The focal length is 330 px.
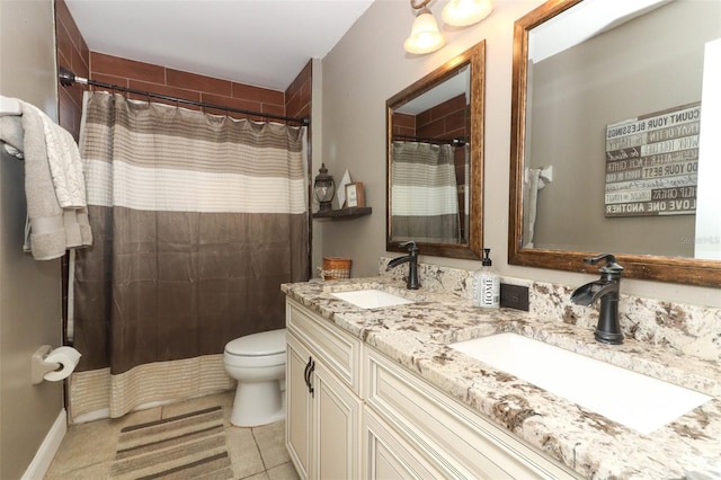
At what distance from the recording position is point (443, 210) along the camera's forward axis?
54.4 inches

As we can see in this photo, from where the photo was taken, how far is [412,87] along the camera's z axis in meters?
1.50

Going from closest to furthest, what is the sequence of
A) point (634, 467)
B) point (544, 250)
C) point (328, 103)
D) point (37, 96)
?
point (634, 467), point (544, 250), point (37, 96), point (328, 103)

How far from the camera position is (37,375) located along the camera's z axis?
1.42 metres

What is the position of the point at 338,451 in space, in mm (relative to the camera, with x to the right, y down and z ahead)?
(-68, 653, 1019)

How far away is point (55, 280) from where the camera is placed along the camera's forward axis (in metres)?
1.73

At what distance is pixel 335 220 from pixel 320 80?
1060 mm

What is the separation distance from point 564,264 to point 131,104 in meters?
2.37

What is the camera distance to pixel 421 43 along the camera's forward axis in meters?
1.31

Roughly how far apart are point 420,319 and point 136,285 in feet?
6.03

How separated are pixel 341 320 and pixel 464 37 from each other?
1.13 m

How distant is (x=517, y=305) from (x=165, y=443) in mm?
1885

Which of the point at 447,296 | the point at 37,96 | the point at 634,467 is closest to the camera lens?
the point at 634,467

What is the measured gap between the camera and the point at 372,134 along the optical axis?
1828 mm

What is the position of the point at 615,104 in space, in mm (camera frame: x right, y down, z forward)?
(651, -346, 840)

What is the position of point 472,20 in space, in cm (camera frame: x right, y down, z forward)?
(39, -76, 114)

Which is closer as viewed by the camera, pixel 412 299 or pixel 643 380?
pixel 643 380

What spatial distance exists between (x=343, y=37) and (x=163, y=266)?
1.84 m

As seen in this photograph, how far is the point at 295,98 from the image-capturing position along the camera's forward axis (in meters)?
2.69

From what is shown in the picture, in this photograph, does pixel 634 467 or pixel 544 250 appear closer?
pixel 634 467

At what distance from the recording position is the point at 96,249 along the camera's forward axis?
6.25ft

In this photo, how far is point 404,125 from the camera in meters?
1.59

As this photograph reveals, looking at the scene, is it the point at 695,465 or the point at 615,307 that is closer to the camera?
the point at 695,465
